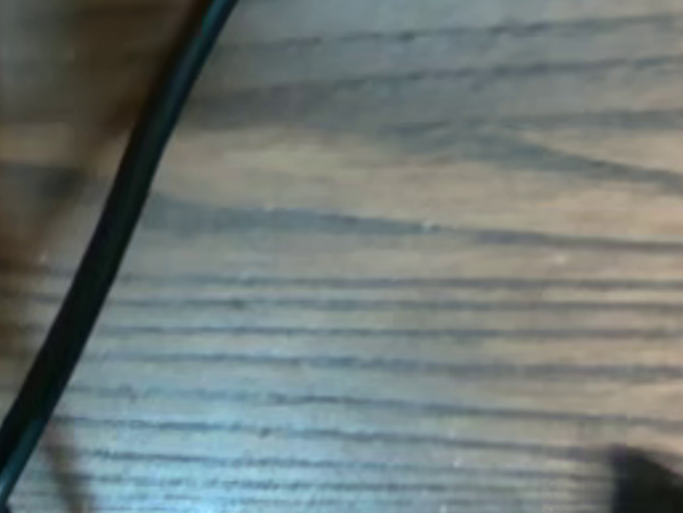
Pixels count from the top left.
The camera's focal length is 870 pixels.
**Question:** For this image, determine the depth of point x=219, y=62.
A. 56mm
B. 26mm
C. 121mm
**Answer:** C.

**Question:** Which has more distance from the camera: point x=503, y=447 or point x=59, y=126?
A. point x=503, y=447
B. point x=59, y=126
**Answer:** A.

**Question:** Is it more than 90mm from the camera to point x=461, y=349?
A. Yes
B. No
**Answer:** A.

